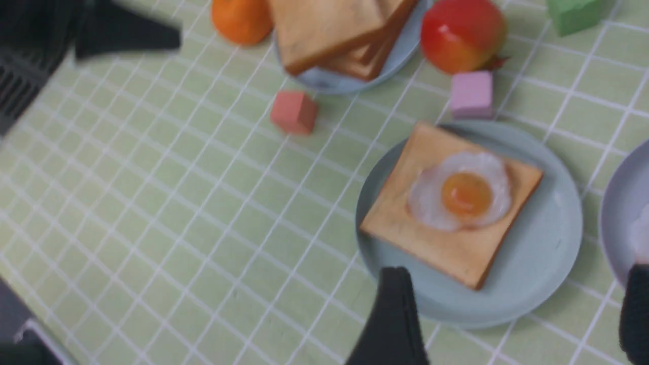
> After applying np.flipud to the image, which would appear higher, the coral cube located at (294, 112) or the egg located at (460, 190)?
the egg
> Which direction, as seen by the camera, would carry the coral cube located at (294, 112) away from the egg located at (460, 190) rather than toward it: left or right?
left
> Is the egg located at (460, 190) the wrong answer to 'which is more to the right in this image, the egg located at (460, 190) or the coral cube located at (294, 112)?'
no
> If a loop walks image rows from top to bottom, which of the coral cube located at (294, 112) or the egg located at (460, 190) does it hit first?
the coral cube
